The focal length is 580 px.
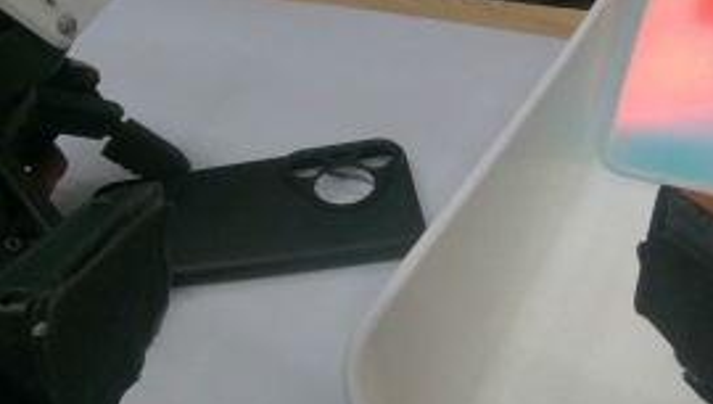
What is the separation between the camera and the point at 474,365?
0.602ft

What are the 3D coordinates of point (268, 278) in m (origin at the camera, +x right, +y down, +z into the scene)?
(-0.039, 0.033, 0.250)

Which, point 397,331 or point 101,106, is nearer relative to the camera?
point 397,331

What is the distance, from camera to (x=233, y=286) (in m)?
0.248

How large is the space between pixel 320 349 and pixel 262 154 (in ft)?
0.451

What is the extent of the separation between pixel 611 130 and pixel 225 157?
20.1 centimetres

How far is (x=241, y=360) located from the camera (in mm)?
220

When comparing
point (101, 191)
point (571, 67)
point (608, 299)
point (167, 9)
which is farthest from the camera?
point (167, 9)

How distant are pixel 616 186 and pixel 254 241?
167mm

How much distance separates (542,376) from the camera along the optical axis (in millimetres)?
199

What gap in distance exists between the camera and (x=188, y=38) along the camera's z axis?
45.9 centimetres

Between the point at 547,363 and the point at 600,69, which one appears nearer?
the point at 547,363

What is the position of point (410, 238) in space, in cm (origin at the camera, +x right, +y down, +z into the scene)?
(2.3, 1.6, 24.6)

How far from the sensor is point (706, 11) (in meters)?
0.243

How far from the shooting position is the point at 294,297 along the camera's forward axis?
0.790 ft

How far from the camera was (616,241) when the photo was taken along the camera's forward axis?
0.240 meters

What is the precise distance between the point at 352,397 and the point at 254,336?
0.444 feet

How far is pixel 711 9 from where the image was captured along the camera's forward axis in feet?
0.794

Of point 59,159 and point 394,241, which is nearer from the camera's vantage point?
point 394,241

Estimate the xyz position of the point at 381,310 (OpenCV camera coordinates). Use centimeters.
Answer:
(0.5, 2.1, 11.3)

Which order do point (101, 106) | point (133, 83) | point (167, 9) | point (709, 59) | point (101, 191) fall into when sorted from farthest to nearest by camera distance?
point (167, 9) > point (133, 83) > point (101, 191) > point (101, 106) > point (709, 59)

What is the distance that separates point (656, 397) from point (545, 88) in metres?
0.106
